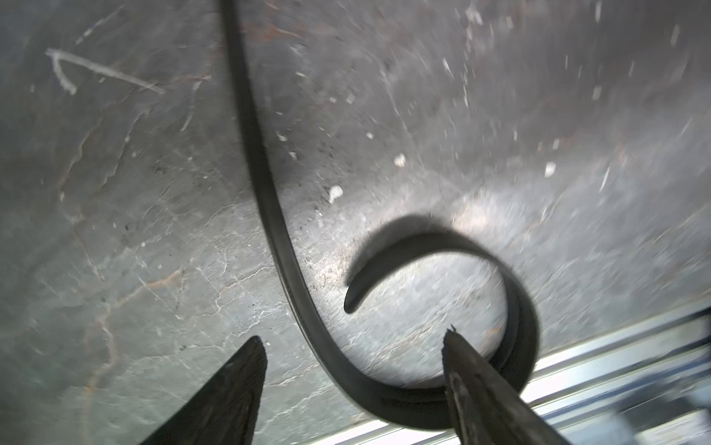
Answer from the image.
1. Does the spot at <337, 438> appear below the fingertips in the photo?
yes
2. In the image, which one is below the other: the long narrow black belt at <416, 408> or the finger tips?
the long narrow black belt at <416, 408>
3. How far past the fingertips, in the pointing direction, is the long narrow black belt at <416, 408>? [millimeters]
53
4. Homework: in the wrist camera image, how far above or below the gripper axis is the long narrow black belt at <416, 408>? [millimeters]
137 down
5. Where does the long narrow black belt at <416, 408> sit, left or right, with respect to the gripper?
right
